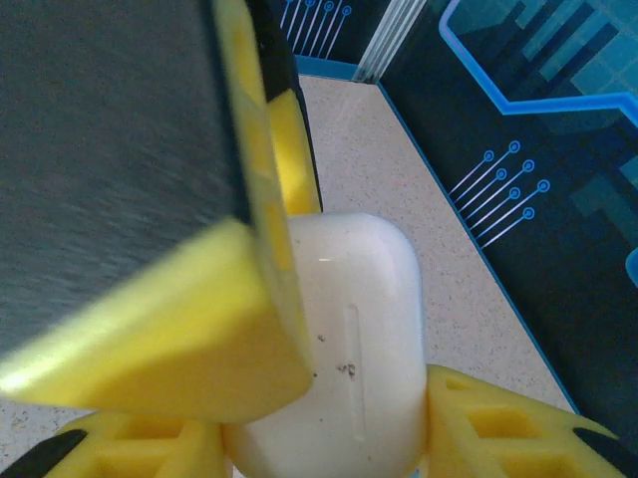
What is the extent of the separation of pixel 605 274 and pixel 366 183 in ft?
1.09

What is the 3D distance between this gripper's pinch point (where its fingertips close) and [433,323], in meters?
0.42

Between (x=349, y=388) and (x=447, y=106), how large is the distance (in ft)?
2.25

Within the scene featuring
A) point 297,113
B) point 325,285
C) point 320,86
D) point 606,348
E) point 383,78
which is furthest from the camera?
point 383,78

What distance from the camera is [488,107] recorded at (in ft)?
1.97

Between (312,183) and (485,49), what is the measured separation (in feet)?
2.03

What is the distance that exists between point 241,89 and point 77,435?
5.9 cm

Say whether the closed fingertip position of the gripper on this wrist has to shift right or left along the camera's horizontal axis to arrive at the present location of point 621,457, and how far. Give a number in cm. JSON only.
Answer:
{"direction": "right", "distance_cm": 4.1}

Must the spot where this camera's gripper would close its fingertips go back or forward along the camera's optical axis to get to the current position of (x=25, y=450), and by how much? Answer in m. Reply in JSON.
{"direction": "forward", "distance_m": 0.182}

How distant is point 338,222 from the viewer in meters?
0.07

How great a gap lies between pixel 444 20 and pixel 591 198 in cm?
38.7

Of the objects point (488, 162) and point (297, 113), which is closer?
point (297, 113)

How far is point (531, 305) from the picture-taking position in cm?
56.9

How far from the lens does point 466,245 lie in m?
0.60

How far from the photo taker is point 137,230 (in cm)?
4.6

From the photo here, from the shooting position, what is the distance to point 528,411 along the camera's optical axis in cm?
6.7

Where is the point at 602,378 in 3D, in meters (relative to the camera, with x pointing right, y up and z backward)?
(0.363, -0.175, -0.496)

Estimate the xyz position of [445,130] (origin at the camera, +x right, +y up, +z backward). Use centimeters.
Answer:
(21.7, 19.5, -67.6)

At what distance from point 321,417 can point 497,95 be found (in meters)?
0.63

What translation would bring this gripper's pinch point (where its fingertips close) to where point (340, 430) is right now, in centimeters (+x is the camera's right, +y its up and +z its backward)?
(0.2, 0.0, 2.1)

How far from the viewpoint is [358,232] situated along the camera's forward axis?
0.07 metres

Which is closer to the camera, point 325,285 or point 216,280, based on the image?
point 216,280

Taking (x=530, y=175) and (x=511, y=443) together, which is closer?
(x=511, y=443)

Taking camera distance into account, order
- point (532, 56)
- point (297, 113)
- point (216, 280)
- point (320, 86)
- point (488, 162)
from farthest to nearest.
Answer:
point (320, 86), point (488, 162), point (532, 56), point (297, 113), point (216, 280)

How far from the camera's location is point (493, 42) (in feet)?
1.91

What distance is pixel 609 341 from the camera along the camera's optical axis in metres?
0.49

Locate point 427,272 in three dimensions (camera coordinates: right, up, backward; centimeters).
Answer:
(14.6, -4.0, -53.4)
